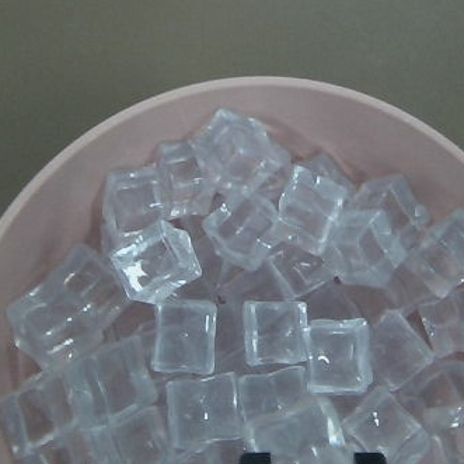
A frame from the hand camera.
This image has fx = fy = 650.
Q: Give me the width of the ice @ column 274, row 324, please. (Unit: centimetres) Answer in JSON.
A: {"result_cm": 2.1}
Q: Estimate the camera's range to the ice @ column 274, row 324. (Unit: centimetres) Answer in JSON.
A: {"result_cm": 23.9}
